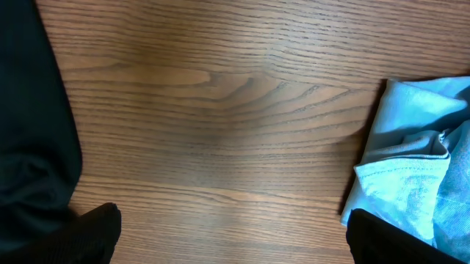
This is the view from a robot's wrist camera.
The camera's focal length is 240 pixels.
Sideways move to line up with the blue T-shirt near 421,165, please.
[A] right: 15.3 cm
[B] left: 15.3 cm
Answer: A
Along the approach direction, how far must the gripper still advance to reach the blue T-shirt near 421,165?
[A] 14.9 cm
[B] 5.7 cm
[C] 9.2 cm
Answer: C
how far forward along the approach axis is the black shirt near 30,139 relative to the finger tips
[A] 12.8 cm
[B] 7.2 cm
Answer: A
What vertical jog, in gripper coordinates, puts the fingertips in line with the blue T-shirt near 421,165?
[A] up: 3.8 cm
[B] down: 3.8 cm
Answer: B
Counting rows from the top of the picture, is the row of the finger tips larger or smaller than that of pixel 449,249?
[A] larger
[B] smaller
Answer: B
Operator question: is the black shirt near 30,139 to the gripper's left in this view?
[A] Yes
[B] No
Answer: A
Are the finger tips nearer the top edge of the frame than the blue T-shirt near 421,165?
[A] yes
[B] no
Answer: B
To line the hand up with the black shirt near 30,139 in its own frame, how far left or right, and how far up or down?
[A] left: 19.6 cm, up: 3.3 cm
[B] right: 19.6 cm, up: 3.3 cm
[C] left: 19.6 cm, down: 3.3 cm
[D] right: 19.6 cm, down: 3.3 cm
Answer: C
